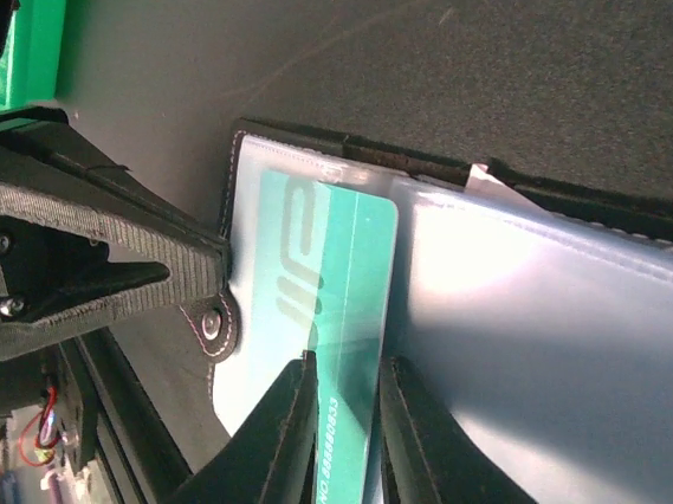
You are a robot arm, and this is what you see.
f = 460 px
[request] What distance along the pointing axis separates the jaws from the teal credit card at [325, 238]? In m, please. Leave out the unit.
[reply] 0.019
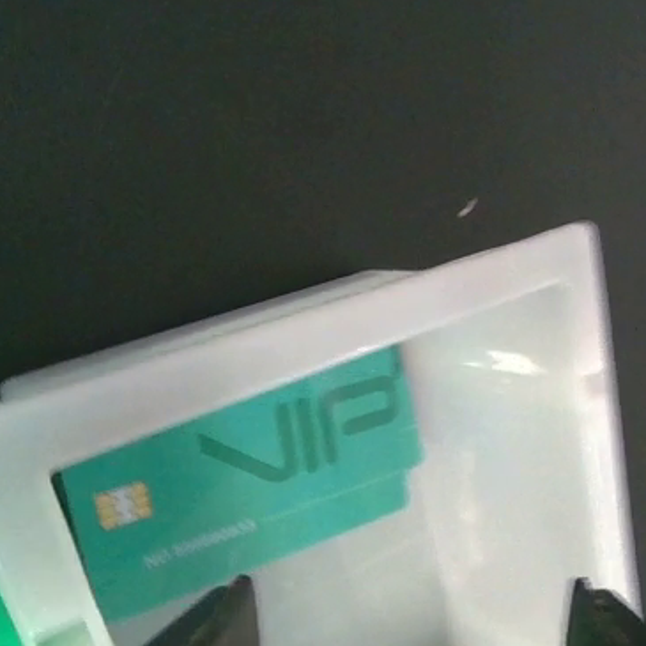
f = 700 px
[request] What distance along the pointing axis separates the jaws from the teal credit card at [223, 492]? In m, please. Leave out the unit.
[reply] 0.071
